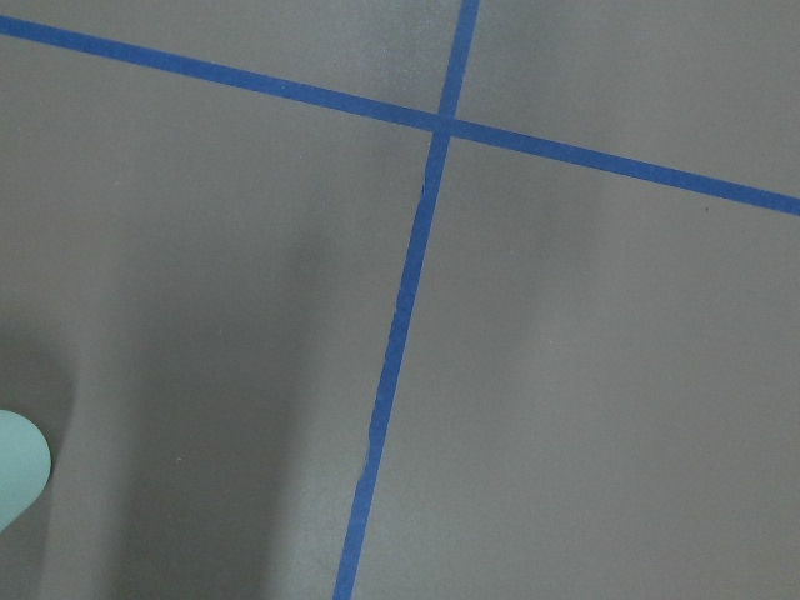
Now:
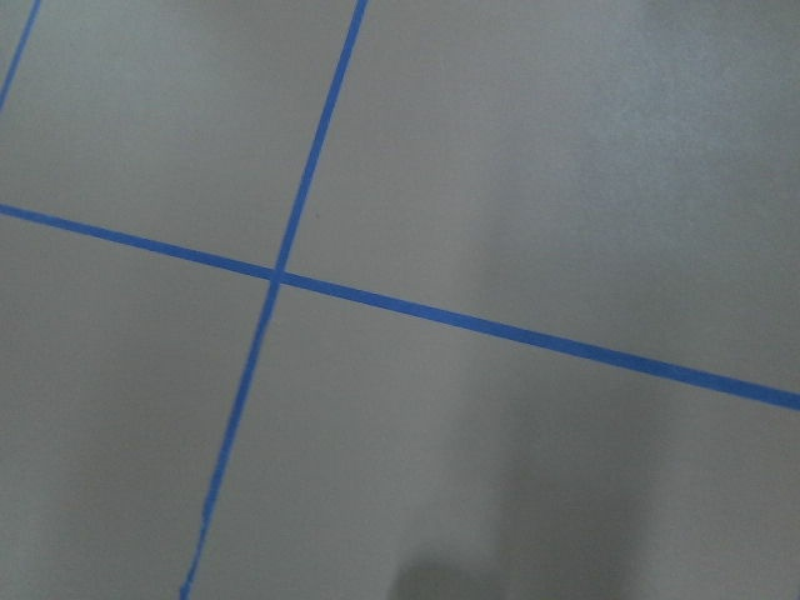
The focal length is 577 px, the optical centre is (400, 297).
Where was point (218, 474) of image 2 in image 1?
out of view
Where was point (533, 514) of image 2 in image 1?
[118, 266]
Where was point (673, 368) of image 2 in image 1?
[281, 83]
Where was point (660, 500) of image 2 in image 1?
[265, 235]
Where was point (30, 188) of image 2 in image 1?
out of view
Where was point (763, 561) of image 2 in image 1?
[368, 288]
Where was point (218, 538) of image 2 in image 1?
out of view
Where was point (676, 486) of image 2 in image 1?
[282, 218]
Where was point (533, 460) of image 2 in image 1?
[117, 202]
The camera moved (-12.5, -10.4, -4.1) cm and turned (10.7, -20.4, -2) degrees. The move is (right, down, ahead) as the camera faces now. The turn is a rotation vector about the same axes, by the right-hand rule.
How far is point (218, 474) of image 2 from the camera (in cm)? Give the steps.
Same point in image 1: out of view, so can't triangulate
Depth by eye ≈ 46.4 cm
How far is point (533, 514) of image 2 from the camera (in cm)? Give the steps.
Same point in image 1: (118, 266)
Lens distortion: small
Corrected for the turn = (118, 266) rotated by (-10.7, 20.4, 2) degrees = (342, 368)
Shift in x = 342 − 533 = -191 px
Pixels from centre = 342 − 400 = -58 px
Depth = (focal length × move right − pixels from centre × move ahead) ÷ shift = (577 × (-12.5) − (-58) × (-4.1)) ÷ (-191) = (-7212.5 − 237.8) ÷ (-191) = -7450.3 ÷ (-191) = 39.0 cm
